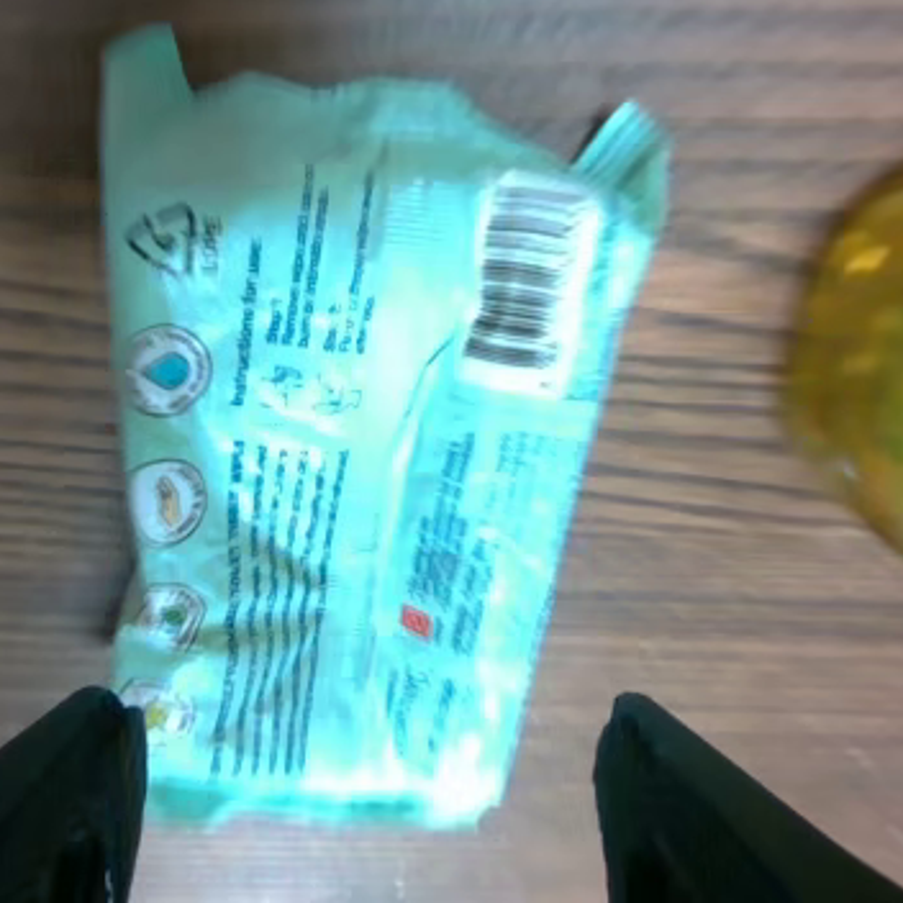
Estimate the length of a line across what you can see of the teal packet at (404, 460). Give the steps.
True size ≈ 6.7 cm
Opposite edges: (121, 413), (576, 490)
Apparent size = √((576 − 121)² + (490 − 413)²) = 461 px
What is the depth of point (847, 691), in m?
0.182
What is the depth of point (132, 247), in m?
0.107
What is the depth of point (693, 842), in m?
0.070
